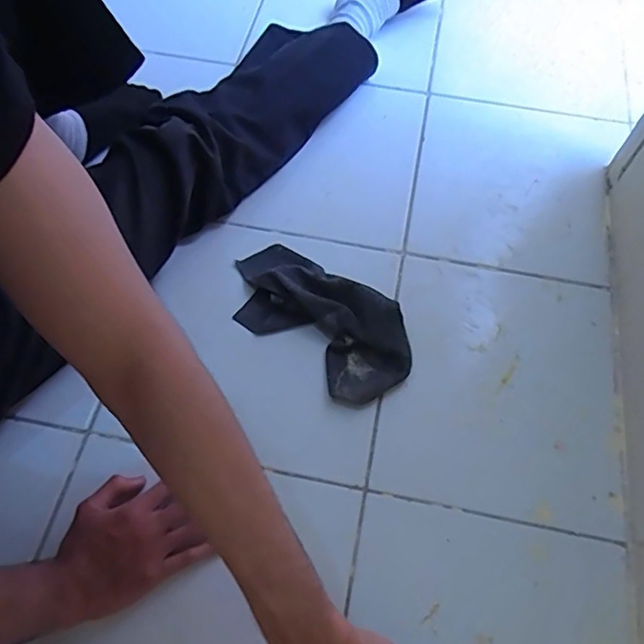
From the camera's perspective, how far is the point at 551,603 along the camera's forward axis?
0.524 meters

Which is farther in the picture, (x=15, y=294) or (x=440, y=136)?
(x=440, y=136)

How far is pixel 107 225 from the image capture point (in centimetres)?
34.7

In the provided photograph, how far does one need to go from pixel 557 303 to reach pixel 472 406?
0.177 meters

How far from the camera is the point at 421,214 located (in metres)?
0.730

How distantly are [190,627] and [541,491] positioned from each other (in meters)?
0.379

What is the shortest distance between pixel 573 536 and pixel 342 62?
0.700 metres

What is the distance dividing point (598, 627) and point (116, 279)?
0.520 m

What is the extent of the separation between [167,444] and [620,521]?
0.458 m

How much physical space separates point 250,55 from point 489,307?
0.556 m

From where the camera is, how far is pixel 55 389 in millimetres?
601

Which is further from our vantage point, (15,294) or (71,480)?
(71,480)

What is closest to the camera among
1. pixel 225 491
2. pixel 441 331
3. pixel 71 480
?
pixel 225 491

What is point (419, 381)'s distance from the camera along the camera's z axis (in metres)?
0.622

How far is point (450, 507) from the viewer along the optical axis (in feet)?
1.833

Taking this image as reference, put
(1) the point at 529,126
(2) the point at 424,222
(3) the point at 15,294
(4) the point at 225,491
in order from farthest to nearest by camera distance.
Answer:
1. (1) the point at 529,126
2. (2) the point at 424,222
3. (4) the point at 225,491
4. (3) the point at 15,294

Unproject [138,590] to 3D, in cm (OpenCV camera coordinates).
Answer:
(-16.2, 23.8, 49.2)

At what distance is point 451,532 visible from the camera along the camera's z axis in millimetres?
547

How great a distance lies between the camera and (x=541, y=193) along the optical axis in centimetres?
74.6

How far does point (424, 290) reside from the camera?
68.1cm

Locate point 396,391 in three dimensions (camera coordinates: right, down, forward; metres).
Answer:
(0.082, 0.077, 0.613)

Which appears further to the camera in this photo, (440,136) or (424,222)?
(440,136)

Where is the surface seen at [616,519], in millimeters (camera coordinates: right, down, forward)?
(295, 198, 557)
